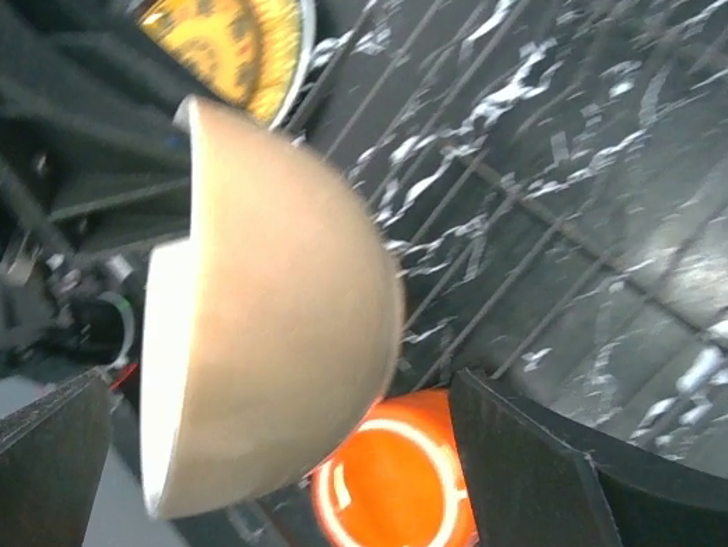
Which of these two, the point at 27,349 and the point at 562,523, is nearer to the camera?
the point at 562,523

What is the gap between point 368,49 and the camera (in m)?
0.443

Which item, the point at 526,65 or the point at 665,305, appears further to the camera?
the point at 526,65

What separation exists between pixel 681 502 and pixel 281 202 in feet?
0.309

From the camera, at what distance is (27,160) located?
0.163m

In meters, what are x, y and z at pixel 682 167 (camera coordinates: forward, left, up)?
(0.356, -0.173, 0.058)

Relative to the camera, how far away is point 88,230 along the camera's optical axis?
0.643 feet

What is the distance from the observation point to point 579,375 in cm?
36.5

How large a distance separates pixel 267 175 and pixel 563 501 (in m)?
0.089

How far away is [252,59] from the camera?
0.455m

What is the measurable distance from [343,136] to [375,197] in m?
0.054

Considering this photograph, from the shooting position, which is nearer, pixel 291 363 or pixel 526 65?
pixel 291 363

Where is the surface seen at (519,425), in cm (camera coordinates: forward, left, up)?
(10.8, -2.7, -2.7)

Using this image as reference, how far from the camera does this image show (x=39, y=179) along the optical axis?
0.553 feet

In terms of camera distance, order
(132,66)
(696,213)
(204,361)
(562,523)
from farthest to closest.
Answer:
1. (696,213)
2. (132,66)
3. (204,361)
4. (562,523)

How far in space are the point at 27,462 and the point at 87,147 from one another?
4.22 inches

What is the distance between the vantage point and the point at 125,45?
16.7cm

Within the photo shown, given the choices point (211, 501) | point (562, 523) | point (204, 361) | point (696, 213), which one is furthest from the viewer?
point (696, 213)

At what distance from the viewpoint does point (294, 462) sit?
147 mm

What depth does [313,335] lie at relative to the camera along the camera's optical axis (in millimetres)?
135

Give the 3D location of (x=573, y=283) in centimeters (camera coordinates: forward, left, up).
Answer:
(37.2, -12.1, -0.6)

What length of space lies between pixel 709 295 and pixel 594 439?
0.938 ft
